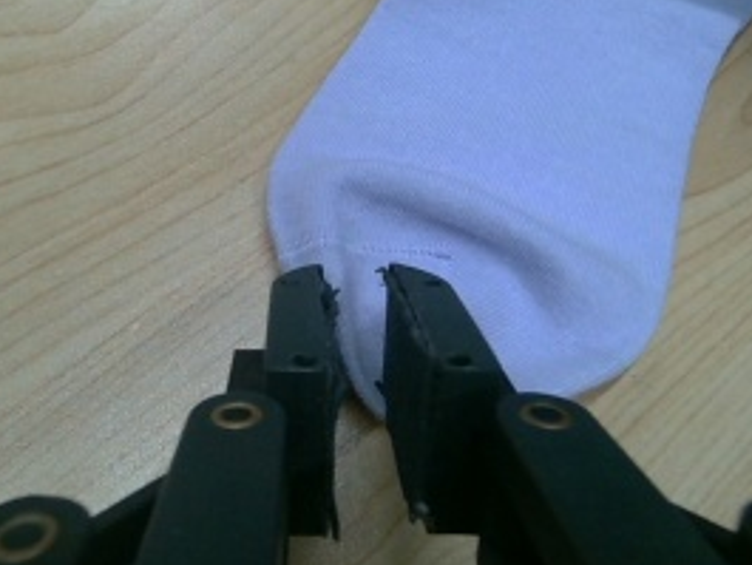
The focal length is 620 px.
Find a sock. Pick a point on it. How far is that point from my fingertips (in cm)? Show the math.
Where the fingertips would meet: pixel (345, 325), depth ≈ 11.4 cm
Sock: pixel (480, 160), depth ≈ 12.0 cm
Ahead = object depth − fingertip depth = 12.0 − 11.4 = 0.6 cm
Right of the fingertips ≈ 2.7 cm
Down from the fingertips ≈ -3.2 cm
Total distance = √(ahead² + right² + down²) = √(0.6² + 2.7² + (-3.2)²) = 4.2 cm
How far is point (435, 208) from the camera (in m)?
0.107
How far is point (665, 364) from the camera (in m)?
0.119
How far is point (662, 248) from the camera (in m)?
0.129
